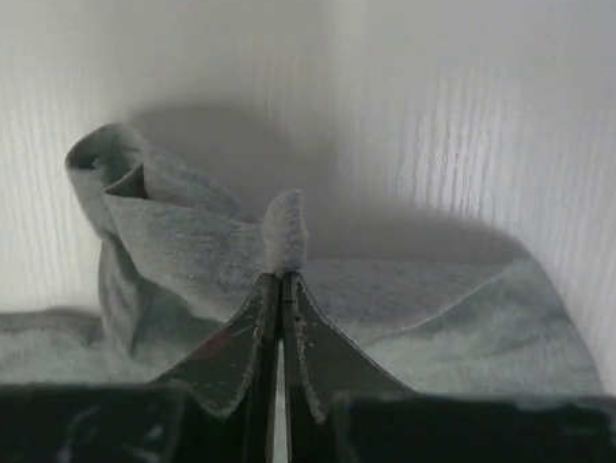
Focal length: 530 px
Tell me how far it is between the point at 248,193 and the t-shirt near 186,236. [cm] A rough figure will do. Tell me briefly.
The distance of the point at 248,193 from the t-shirt near 186,236 is about 4 cm.
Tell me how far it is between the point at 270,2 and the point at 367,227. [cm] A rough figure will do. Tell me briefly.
The distance of the point at 270,2 from the point at 367,227 is about 10 cm.
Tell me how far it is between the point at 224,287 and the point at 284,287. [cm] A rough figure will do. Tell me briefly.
The distance of the point at 224,287 from the point at 284,287 is about 8 cm.
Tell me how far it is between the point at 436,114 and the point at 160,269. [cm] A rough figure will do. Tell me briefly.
The distance of the point at 436,114 from the point at 160,269 is about 13 cm.
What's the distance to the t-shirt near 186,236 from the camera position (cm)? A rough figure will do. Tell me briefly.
The t-shirt near 186,236 has a depth from the camera of 21 cm.
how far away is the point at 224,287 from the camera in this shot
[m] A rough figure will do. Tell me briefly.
The estimated depth of the point at 224,287 from the camera is 0.21 m.
